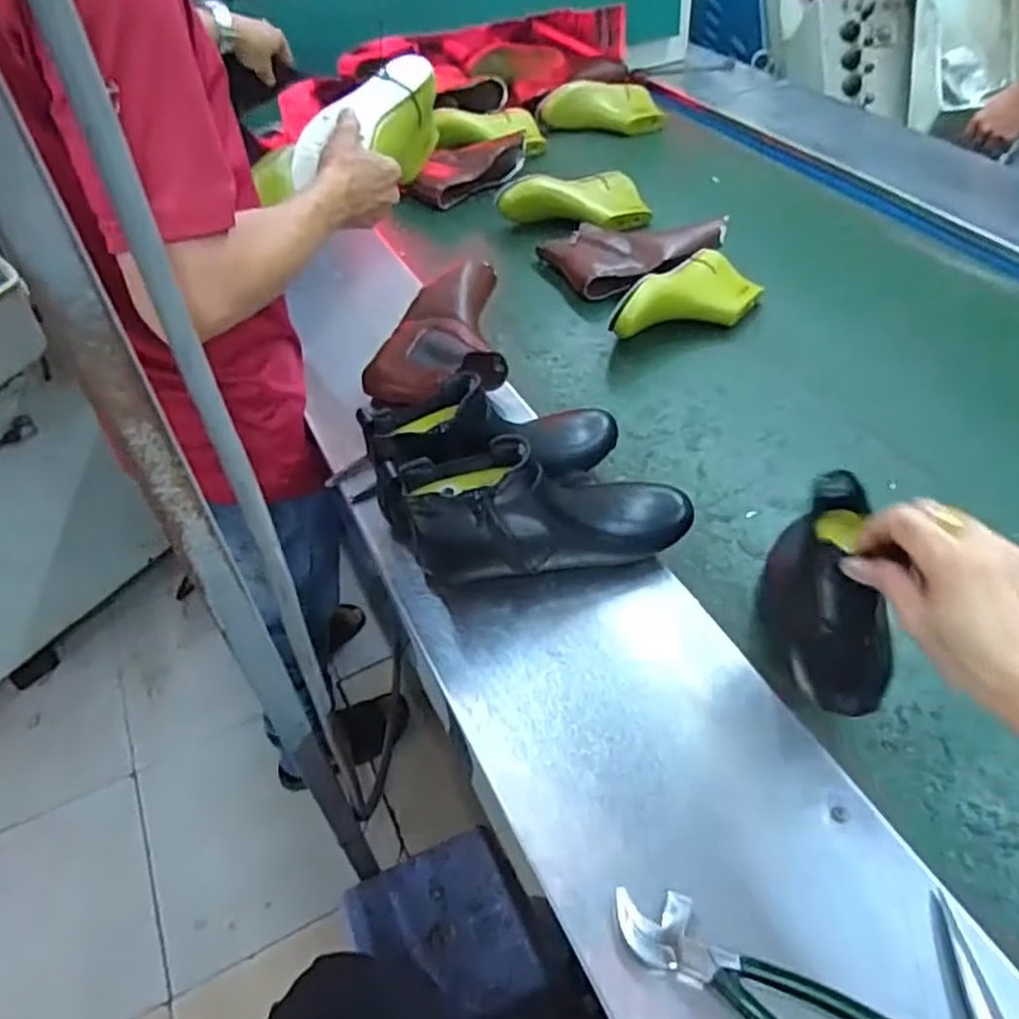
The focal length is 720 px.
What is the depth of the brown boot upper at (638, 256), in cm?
105.6
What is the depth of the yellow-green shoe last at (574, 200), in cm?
115.4
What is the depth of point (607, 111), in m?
1.38
